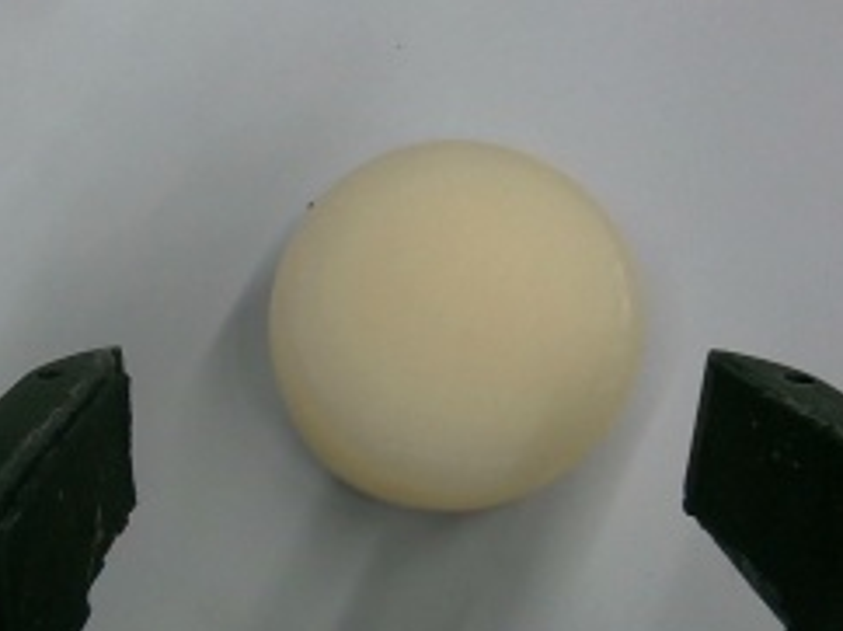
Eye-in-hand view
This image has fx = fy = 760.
will need to grip the ball located at (454, 315), how wide is it
(Unit: millimeters) Format: JSON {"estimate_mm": 68}
